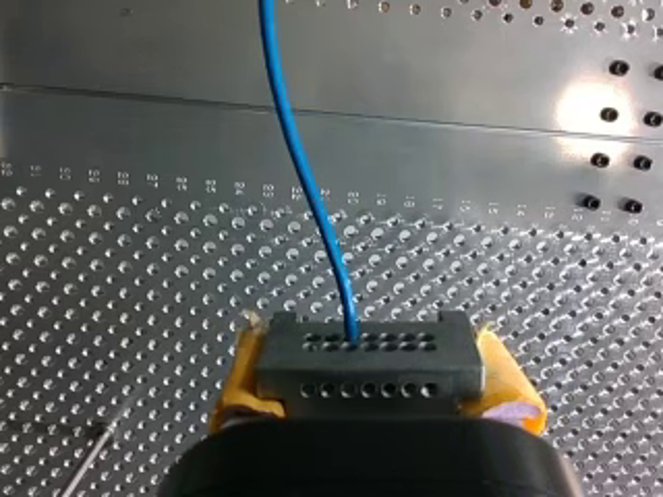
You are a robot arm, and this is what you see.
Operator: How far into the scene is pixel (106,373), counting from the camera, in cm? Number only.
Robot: 48.5
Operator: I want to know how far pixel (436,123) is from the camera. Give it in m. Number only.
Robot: 0.425
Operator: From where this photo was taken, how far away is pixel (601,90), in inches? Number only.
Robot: 16.3
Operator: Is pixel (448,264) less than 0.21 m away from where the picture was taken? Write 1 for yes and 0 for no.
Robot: 0
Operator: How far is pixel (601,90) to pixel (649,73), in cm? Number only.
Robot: 3.2
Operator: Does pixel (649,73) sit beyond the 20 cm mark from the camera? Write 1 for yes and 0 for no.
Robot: 1
